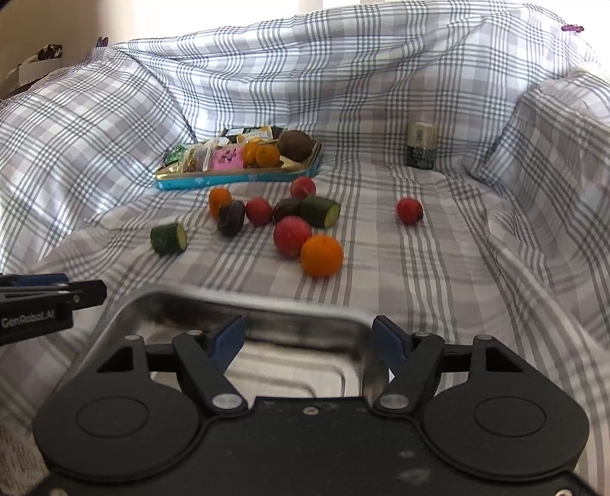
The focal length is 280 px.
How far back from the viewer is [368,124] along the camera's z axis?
532 mm

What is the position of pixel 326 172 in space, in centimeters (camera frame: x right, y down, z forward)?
(2.3, -12.9, 45.7)

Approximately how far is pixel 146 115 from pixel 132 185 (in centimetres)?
17.6

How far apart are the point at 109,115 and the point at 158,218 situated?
0.976 feet

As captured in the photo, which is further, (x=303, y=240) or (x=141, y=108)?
(x=141, y=108)

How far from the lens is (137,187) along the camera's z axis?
0.469 m

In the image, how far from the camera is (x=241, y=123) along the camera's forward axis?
1.939 feet

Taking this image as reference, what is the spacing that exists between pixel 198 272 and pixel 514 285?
299mm

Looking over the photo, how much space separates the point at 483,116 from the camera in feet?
1.376

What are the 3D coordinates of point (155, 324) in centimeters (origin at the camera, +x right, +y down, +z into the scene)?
(-15.0, 7.1, 23.6)

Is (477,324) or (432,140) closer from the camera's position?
(477,324)

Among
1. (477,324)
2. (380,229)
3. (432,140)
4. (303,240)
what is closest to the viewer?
(477,324)

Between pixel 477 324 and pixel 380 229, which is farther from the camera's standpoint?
pixel 380 229

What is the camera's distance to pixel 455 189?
16.12 inches

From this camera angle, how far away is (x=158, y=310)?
23.9cm

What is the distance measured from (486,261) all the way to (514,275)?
89mm

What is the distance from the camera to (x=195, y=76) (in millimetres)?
498

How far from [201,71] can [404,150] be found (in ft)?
1.532

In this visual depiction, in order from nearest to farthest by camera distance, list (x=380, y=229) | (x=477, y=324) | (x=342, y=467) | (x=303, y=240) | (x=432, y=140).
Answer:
(x=342, y=467)
(x=477, y=324)
(x=303, y=240)
(x=380, y=229)
(x=432, y=140)

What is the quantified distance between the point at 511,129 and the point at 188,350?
0.565 m

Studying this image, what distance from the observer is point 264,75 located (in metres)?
0.507

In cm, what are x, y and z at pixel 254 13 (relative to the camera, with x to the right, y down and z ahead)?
(-12.8, -51.8, 45.3)

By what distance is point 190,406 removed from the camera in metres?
0.051
